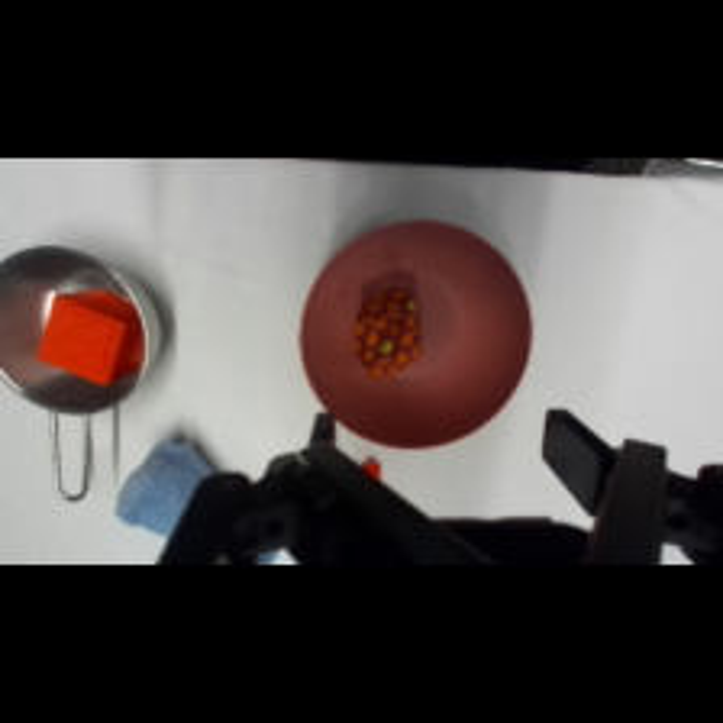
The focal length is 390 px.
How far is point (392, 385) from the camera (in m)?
0.36
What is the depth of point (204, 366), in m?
0.36
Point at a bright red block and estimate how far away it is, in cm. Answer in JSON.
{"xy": [85, 337], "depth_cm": 30.5}
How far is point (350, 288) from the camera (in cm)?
33.3
